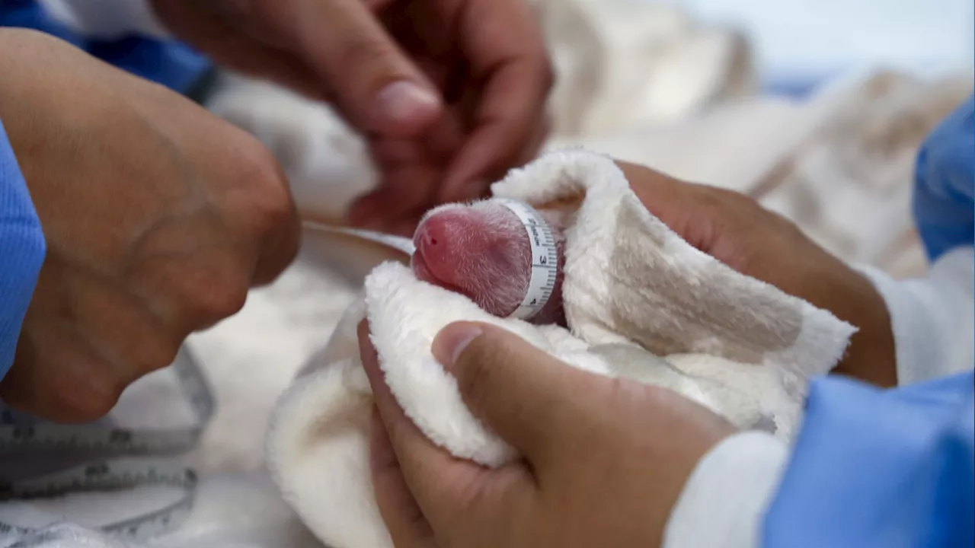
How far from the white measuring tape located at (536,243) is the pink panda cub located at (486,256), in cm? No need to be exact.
2 cm
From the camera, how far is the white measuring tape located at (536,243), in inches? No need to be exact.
15 in
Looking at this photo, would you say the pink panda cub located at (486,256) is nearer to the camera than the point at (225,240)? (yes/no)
Yes
